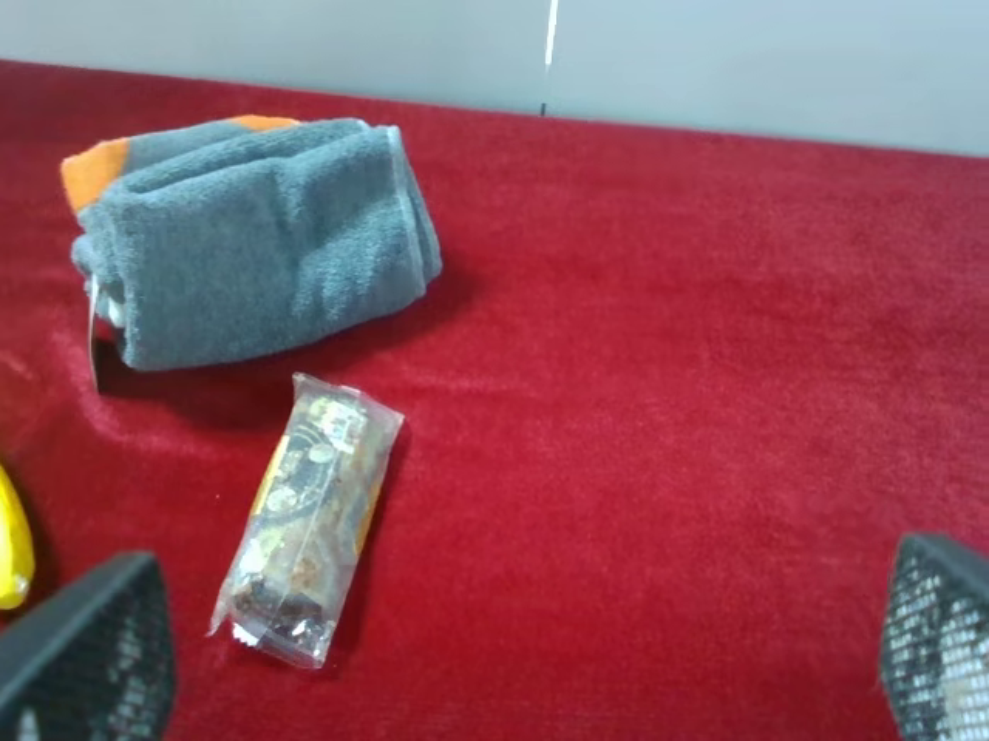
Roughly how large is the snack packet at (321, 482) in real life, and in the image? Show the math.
Real span ≈ 13.3 cm
Edges: (263, 652), (354, 389)
Span in pixels = √((354 - 263)² + (652 - 389)²) = 278 px
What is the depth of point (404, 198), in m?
0.490
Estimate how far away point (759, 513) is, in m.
0.454
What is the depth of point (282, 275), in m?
0.464
